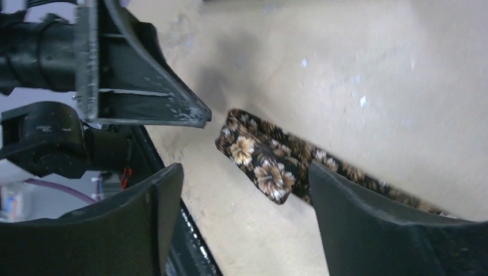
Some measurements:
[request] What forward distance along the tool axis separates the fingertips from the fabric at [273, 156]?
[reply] 49 mm.
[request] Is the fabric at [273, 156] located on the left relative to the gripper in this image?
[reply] Nope.
